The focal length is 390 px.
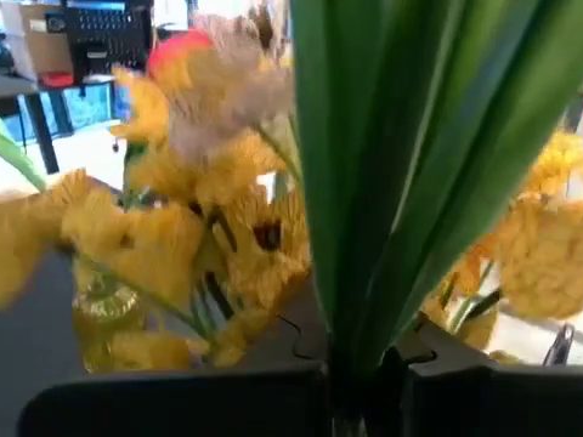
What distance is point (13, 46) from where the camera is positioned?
2.085m

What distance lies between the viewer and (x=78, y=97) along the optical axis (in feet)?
9.973

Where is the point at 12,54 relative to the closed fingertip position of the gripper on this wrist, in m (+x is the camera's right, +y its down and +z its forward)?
(-1.456, -0.870, 2.005)

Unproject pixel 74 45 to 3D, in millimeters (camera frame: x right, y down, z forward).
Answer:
(-1085, -868, 2035)

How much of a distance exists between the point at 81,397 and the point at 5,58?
9.047 feet

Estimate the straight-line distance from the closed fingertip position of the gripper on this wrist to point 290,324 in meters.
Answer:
0.039

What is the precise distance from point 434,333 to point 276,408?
41 mm

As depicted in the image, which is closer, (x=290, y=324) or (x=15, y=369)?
(x=290, y=324)

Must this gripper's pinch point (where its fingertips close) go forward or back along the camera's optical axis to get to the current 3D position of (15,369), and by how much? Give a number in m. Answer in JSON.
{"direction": "forward", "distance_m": 0.288}

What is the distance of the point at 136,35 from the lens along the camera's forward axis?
224.9 centimetres

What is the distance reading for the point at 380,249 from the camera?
0.226ft

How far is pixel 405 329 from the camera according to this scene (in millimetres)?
70

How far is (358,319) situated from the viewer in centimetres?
7.3

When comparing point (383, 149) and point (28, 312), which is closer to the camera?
point (383, 149)

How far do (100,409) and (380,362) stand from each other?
1.83 inches

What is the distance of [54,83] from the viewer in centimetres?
205.6

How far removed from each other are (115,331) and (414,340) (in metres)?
0.352

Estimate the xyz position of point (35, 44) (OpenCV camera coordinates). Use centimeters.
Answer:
(-124.4, -84.9, 198.5)

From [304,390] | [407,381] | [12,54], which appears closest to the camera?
[304,390]

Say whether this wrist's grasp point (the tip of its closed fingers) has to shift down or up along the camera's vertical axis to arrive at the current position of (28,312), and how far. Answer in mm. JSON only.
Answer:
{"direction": "down", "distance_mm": 89}

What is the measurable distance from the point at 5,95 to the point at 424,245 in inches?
41.24

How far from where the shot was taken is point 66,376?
389mm

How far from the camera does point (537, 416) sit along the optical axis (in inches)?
1.42

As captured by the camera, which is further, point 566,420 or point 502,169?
point 502,169

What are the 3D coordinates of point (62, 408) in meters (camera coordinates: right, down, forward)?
(-0.021, 0.017, 0.037)

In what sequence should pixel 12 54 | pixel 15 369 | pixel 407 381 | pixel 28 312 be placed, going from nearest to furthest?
pixel 407 381 → pixel 15 369 → pixel 28 312 → pixel 12 54
